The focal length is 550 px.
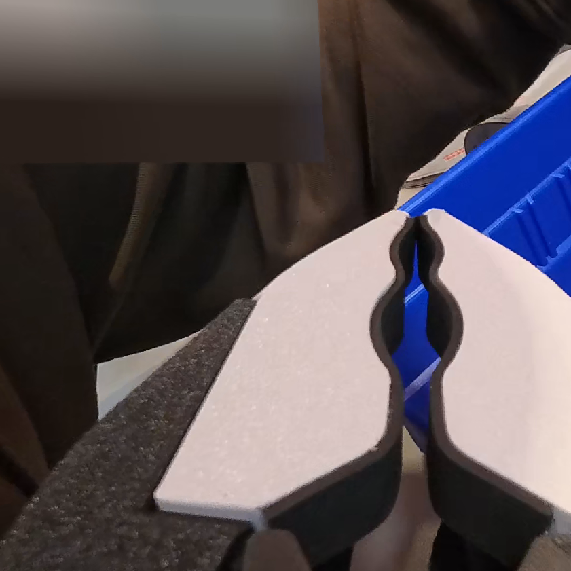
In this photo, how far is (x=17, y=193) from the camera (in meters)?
0.268

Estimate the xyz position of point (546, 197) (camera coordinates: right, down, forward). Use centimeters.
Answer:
(9.9, -3.3, 18.6)

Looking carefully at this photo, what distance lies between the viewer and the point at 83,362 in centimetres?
29.7

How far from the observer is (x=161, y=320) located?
12.71 inches

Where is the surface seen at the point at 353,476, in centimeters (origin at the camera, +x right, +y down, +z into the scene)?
(0.9, 2.3, 7.0)

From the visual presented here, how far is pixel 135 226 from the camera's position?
0.937 ft

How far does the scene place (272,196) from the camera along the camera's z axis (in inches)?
11.48

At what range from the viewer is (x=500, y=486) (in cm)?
6.4

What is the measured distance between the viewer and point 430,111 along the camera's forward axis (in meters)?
0.252

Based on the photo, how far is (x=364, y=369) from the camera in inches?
3.26

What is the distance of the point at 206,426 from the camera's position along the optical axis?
0.079 meters
